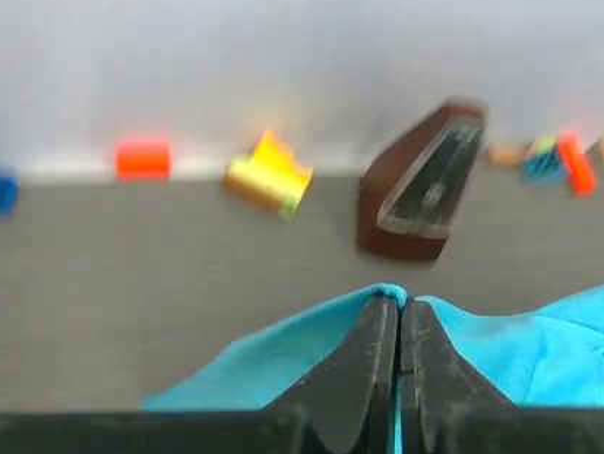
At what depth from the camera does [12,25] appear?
1.671 feet

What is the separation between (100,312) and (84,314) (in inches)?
0.53

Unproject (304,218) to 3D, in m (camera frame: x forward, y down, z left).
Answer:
(0.696, -0.009, -0.006)

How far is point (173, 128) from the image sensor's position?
2.144 feet

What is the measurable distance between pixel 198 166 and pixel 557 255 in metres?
0.434

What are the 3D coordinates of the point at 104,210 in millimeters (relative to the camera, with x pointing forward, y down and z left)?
(661, -17, 190)

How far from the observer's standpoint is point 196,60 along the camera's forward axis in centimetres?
57.0

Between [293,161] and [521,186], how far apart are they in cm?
29.4

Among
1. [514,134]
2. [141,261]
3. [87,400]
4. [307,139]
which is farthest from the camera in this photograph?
[514,134]

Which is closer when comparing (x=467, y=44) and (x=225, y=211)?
(x=467, y=44)

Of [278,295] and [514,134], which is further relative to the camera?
[514,134]

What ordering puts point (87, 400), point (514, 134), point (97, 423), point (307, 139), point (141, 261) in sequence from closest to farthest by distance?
point (97, 423) < point (87, 400) < point (141, 261) < point (307, 139) < point (514, 134)

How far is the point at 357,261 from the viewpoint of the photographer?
68.5 cm

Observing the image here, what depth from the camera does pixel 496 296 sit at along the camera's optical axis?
2.285ft

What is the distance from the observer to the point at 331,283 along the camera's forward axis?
66.9 centimetres

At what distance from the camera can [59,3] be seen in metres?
0.495

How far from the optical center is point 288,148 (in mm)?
710

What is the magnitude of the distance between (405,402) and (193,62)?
0.525m

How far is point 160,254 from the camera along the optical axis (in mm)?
651

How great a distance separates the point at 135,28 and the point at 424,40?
9.92 inches

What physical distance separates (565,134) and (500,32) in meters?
0.259

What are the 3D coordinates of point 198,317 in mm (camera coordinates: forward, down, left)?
(629, 86, 96)

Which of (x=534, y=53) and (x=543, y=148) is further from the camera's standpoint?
(x=543, y=148)
